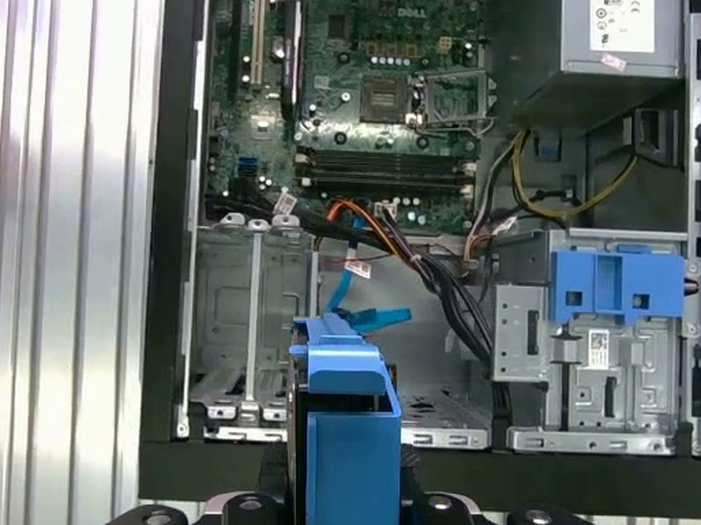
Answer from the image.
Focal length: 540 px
[request] In terms of the image's left and right, which way does the blue latch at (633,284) go to reach the motherboard at (351,90)? Format: JSON
[reply] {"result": "left"}
[request] The blue latch is where the motherboard at (351,90) needs to go. Does it have to move closer to the camera or farther from the camera? Format: JSON
[reply] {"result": "closer"}
[request] For the blue latch to reach the motherboard at (351,90), which vertical direction in the image does it need to move? Format: JSON
[reply] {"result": "up"}
[request] Can you confirm whether the blue latch is wider than 0.08 meters? Format: JSON
[reply] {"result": false}
